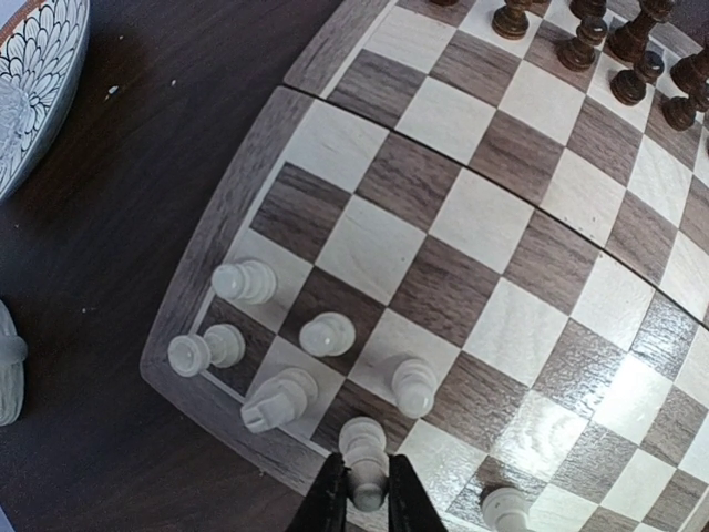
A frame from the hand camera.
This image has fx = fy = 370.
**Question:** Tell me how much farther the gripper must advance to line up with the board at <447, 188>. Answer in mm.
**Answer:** 69 mm.

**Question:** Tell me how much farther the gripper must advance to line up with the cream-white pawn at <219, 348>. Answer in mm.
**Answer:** 39 mm.

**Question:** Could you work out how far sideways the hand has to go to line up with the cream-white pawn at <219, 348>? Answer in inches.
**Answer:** Left: 2.1 in.

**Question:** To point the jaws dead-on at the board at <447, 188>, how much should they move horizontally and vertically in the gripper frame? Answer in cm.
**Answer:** Right: 2.8 cm and up: 6.2 cm.

